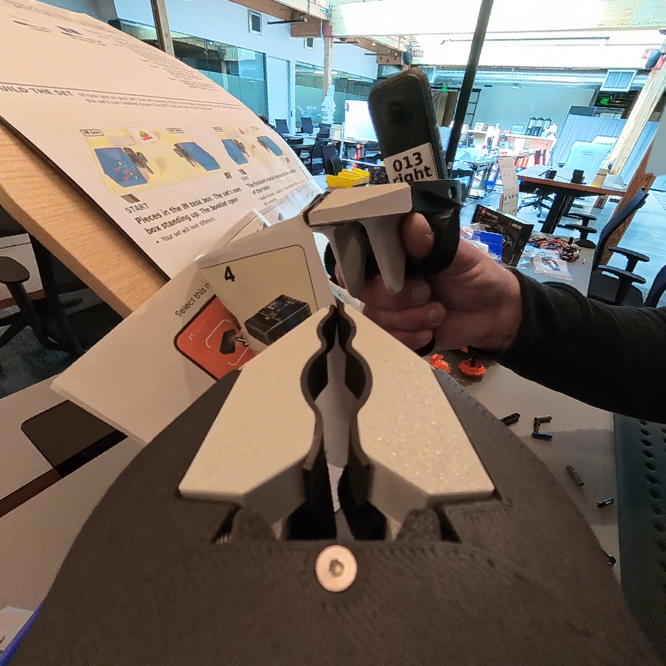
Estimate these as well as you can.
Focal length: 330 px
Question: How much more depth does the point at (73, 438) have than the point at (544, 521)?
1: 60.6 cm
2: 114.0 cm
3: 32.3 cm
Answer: 3

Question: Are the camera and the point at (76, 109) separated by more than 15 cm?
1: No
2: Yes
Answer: 2

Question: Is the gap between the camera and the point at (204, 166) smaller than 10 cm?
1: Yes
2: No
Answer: 2

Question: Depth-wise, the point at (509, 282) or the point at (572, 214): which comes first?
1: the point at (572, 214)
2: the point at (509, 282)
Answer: 2

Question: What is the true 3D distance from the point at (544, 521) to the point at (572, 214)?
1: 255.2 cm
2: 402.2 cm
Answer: 2

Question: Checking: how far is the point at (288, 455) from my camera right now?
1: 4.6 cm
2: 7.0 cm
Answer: 2

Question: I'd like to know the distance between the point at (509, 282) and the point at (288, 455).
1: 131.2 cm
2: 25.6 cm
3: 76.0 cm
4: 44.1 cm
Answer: 2

